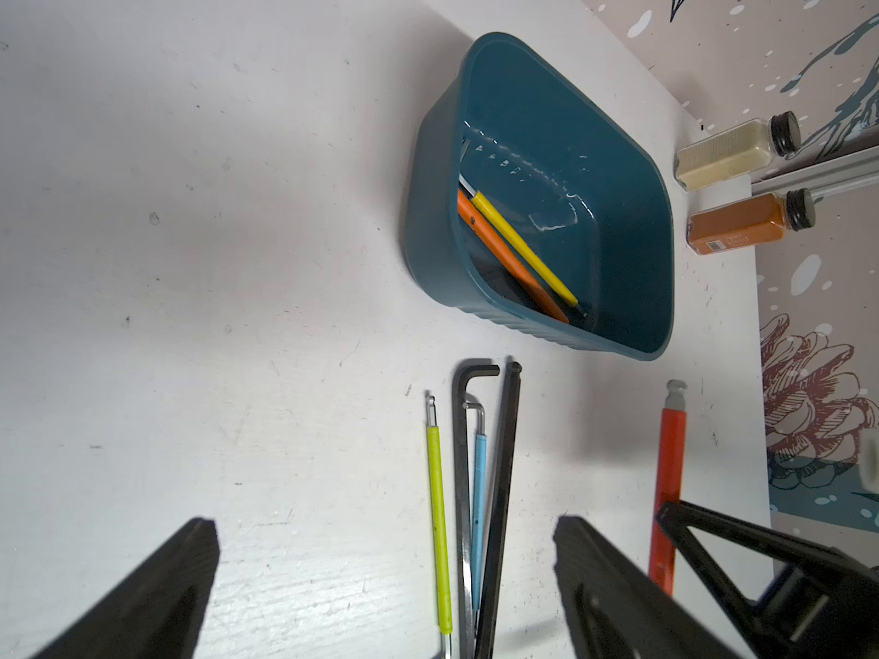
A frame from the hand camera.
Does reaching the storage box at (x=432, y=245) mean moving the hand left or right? right
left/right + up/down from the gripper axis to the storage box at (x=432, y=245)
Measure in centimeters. 2.6 to the right and 2.8 up
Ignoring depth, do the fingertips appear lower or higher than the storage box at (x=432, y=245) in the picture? lower
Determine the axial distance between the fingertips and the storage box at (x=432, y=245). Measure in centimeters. 14.7
